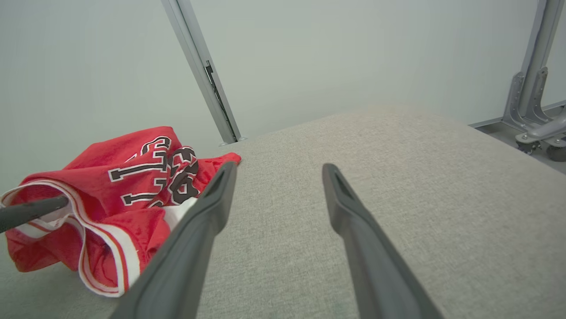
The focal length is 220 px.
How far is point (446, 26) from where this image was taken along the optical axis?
613 millimetres

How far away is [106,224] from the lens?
0.204m

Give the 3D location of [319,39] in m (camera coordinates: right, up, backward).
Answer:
(0.106, 0.334, -0.612)

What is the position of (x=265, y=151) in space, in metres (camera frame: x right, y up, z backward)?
(-0.027, 0.009, -0.370)

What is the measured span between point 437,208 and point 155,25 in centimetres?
72.9

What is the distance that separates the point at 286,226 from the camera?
22.3 centimetres

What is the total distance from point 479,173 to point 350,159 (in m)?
0.139

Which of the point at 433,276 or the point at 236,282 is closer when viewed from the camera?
the point at 433,276

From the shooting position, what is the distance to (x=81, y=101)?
640 mm

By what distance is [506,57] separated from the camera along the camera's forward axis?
659mm

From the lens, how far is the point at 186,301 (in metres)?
0.056

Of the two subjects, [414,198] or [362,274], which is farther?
[414,198]

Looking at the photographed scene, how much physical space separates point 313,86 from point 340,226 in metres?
0.648

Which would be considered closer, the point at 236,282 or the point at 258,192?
the point at 236,282

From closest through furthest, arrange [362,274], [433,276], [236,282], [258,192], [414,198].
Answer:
[362,274], [433,276], [236,282], [414,198], [258,192]

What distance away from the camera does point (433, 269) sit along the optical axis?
162 mm

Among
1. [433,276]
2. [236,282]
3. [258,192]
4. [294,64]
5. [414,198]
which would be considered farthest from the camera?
[294,64]

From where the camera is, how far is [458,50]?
64.7cm

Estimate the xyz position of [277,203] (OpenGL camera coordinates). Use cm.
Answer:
(-0.6, -5.5, -25.3)

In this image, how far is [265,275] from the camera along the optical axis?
186 millimetres

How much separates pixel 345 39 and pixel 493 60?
0.506m

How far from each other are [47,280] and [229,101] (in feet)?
1.841

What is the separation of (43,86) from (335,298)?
930 mm
